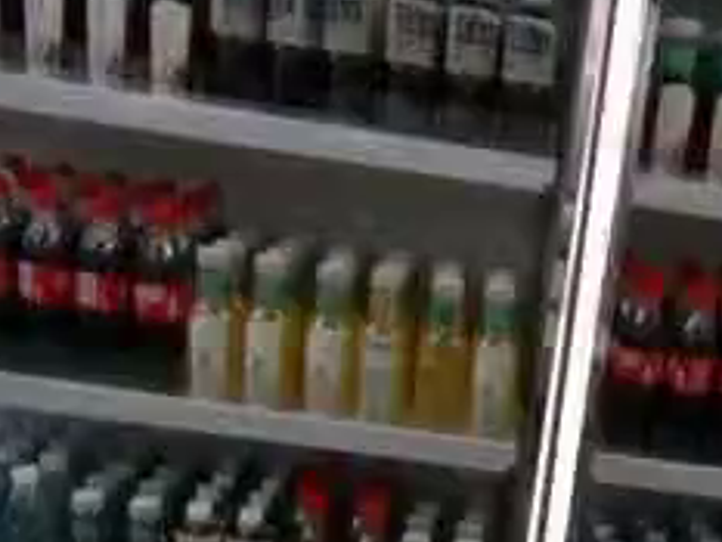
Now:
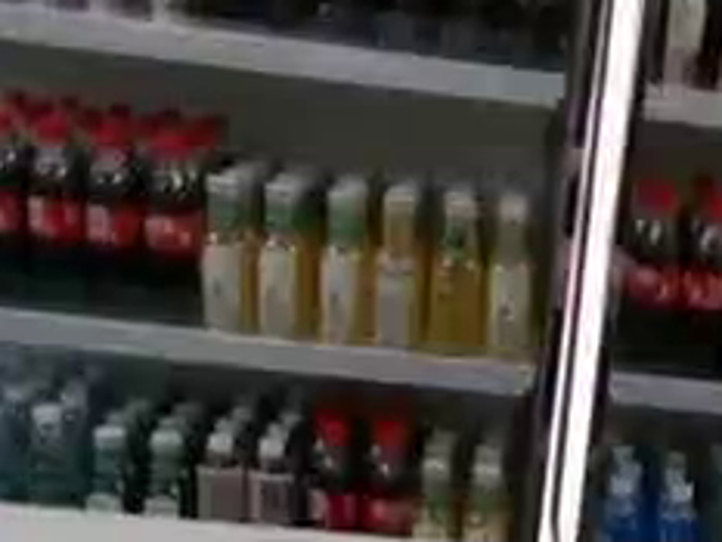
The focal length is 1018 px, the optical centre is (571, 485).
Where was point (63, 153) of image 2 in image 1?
[55, 219]
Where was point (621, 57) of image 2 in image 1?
[611, 145]
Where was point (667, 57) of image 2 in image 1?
[656, 146]
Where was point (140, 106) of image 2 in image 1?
[136, 176]
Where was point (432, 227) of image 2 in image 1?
[419, 304]
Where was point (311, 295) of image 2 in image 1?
[297, 367]
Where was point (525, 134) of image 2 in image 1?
[514, 216]
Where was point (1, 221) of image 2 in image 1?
out of view
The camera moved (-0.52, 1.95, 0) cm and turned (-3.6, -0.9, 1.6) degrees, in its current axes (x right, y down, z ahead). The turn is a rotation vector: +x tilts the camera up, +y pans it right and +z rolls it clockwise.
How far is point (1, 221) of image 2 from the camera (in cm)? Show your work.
Same point in image 1: out of view, so can't triangulate
Depth ≈ 121.6 cm
